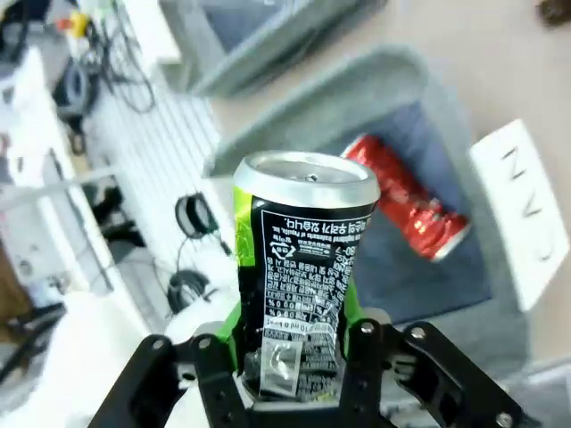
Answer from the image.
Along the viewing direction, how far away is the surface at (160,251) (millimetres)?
776 millimetres
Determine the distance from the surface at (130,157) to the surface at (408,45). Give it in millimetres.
675 millimetres
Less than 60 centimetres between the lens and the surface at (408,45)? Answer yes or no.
Yes
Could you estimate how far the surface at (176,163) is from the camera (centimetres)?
65.0 centimetres
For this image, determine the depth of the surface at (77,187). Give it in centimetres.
70.5 centimetres
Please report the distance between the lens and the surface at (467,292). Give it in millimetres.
293 millimetres
